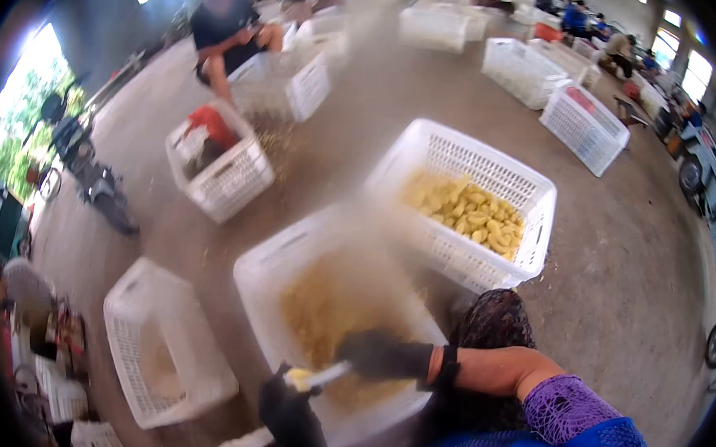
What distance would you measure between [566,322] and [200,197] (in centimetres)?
144.2

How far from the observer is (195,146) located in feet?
3.498

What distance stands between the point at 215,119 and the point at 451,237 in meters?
1.182

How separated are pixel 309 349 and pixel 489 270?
1.899 ft

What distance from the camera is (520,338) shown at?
11.93 inches

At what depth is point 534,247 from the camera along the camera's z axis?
0.582 metres

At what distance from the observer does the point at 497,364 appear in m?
0.274

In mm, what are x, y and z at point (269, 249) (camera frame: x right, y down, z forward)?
(-239, 68, 653)

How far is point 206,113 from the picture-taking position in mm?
1013

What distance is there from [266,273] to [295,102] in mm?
882

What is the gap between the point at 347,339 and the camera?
72.0 cm

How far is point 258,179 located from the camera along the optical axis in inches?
38.80

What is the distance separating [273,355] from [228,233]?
2.020 feet

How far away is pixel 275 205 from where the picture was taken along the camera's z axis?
3.518ft

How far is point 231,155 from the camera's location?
0.805 metres

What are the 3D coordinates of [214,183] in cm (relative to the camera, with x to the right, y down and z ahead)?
(-53.5, -15.5, 83.6)

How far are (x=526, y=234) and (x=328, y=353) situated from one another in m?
0.742

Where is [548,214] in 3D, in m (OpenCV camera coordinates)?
(0.548, -0.030, 0.580)
